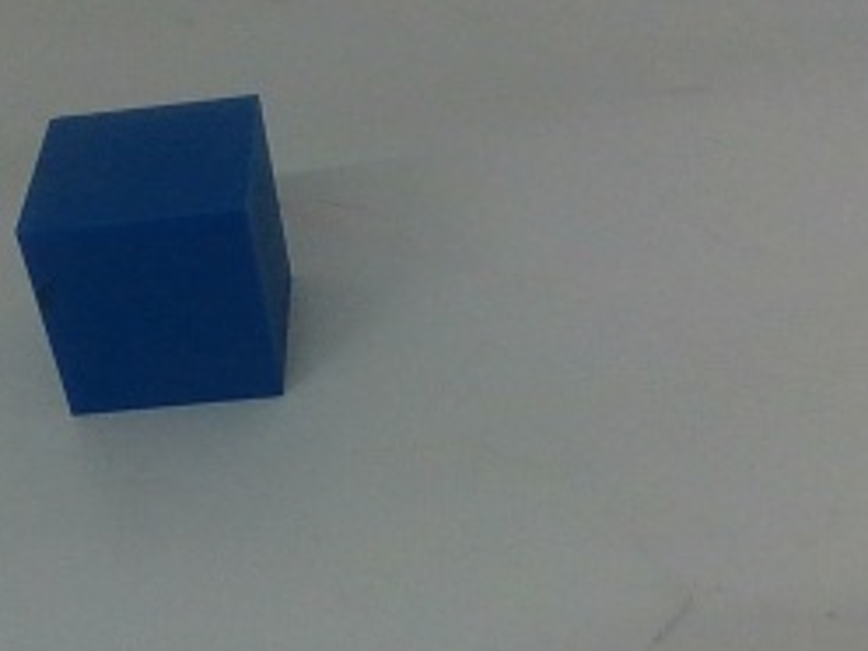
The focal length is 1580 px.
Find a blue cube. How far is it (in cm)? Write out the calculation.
Location: (155, 257)
Endpoints: (138, 111), (171, 407)
Size in pixels = sqrt((171 - 138)^2 + (407 - 111)^2) = 298 px
Real size: about 7.0 cm
Distance = focal length * real size / size in pixels = 1580 * 7.0 / 298 = 37.1 cm
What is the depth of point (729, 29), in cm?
46.3
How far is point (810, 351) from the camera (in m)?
0.341
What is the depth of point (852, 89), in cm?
42.4
